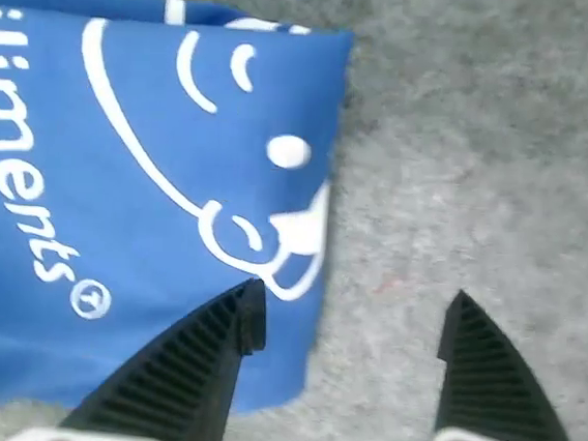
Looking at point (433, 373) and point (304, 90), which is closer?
point (304, 90)

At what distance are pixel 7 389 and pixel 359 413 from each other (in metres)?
0.14

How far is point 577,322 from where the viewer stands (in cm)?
17.7

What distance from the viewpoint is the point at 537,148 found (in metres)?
0.16

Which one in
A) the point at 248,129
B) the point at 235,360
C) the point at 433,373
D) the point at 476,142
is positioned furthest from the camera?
the point at 433,373

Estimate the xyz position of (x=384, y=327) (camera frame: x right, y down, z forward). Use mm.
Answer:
(36, 42, 183)

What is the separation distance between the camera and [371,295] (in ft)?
0.58

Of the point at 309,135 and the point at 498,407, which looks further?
the point at 309,135

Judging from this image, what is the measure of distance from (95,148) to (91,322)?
0.06m

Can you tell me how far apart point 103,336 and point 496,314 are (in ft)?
0.48

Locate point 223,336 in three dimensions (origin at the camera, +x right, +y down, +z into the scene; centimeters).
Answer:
(-1.6, 2.7, 10.7)

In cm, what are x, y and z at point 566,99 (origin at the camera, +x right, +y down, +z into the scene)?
(8.8, -3.9, 15.0)

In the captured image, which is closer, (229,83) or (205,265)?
(229,83)

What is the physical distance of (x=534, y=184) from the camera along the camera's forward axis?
160 mm

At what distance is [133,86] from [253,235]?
0.06 metres

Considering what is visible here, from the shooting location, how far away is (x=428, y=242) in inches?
6.68

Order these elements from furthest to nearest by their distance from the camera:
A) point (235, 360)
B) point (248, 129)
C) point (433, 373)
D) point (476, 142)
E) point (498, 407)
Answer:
point (433, 373), point (476, 142), point (248, 129), point (235, 360), point (498, 407)

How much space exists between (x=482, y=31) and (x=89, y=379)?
183 millimetres

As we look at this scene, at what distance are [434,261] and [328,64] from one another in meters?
0.08

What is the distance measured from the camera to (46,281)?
161 mm

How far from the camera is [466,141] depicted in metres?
0.16

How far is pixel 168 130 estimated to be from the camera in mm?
137

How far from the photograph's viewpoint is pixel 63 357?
0.569ft
